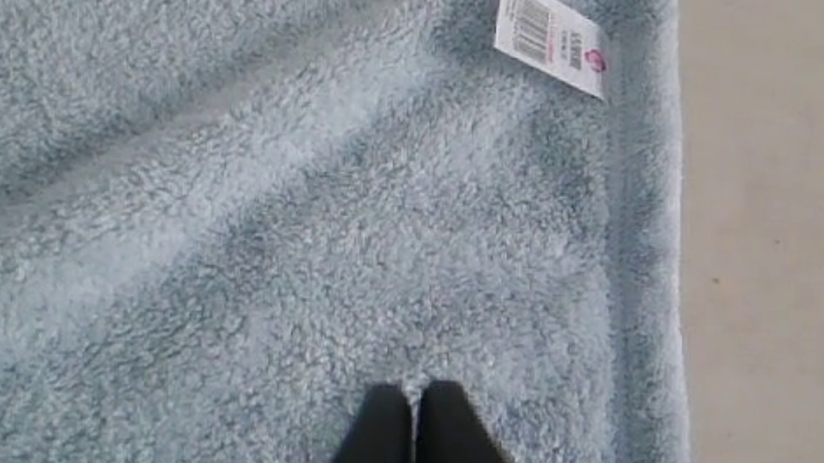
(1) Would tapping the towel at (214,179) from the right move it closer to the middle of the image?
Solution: no
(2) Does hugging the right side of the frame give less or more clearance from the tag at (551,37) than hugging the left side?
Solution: less
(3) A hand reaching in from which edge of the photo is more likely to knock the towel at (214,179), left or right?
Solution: left
